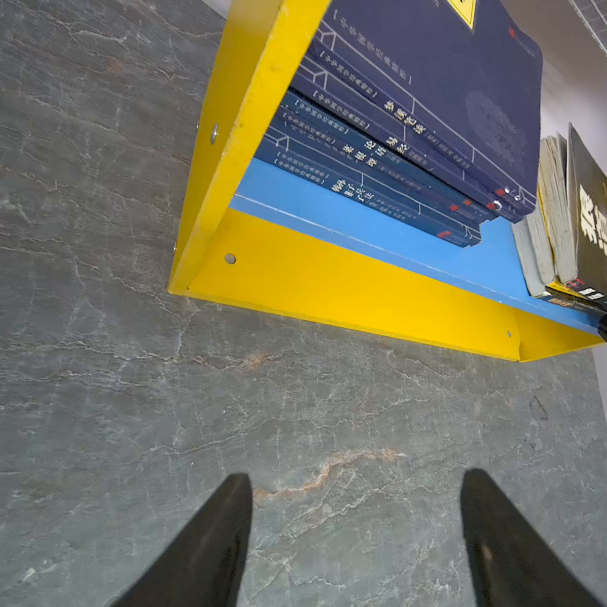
Operator: Let me know the depth of the wolf-eye book at (605, 225). (Unit: millimeters) Roughly is fine.
Robot: 352 millimeters
Operator: Left or right of the claw is the wolf-eye book at (605, 225)?
Robot: right
